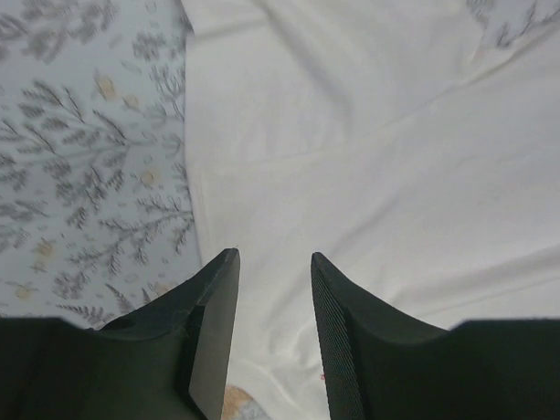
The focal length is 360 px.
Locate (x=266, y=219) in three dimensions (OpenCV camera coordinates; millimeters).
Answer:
(-11, 8, 286)

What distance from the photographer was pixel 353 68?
10.50 inches

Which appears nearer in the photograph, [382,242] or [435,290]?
[382,242]

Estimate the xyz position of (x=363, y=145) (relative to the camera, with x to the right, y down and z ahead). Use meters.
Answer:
(0.065, -0.050, 0.282)

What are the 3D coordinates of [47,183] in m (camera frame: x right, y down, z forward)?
(-0.168, -0.019, 0.255)

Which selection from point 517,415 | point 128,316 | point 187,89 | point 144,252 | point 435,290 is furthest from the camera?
point 435,290

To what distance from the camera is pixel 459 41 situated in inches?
10.74

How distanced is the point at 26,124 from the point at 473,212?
0.356 m

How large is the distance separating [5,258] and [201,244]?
147 millimetres

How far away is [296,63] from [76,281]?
0.236 metres

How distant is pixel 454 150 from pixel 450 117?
27mm

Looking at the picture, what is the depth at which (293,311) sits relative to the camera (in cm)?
30.8

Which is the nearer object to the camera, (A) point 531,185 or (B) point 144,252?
(B) point 144,252

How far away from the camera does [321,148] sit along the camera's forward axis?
10.94 inches

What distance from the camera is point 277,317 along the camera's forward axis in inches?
12.08

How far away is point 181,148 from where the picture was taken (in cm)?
26.3

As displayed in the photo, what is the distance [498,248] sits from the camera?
0.325 m

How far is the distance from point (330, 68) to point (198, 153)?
116mm

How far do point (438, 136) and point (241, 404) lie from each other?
0.292m

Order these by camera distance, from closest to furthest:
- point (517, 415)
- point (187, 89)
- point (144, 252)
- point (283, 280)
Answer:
point (517, 415) → point (187, 89) → point (144, 252) → point (283, 280)

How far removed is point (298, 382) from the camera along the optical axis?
0.327 metres

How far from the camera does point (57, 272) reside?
0.272 metres
